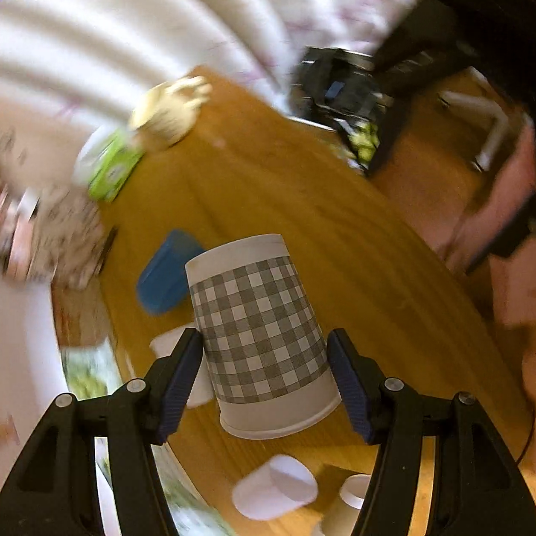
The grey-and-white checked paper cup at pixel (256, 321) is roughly 0.05 metres across.
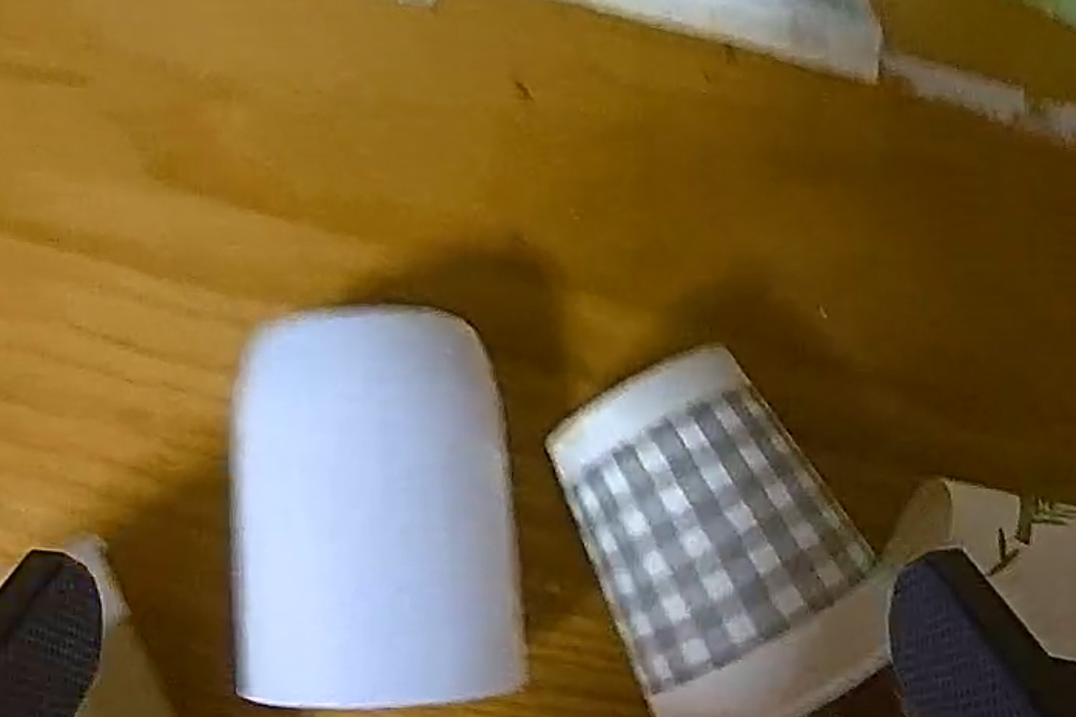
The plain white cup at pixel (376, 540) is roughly 0.06 metres across.
